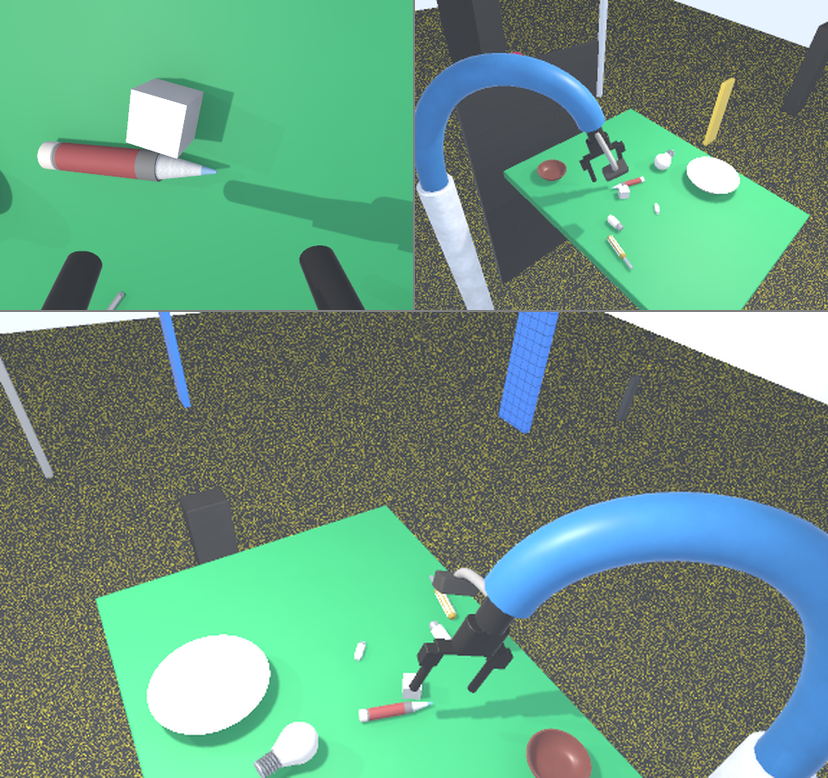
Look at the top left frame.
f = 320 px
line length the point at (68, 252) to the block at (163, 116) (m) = 0.155
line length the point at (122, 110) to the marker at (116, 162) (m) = 0.029
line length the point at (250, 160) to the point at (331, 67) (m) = 0.059
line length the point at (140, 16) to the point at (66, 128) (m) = 0.082
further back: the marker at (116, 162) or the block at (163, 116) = marker
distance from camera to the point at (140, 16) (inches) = 6.0
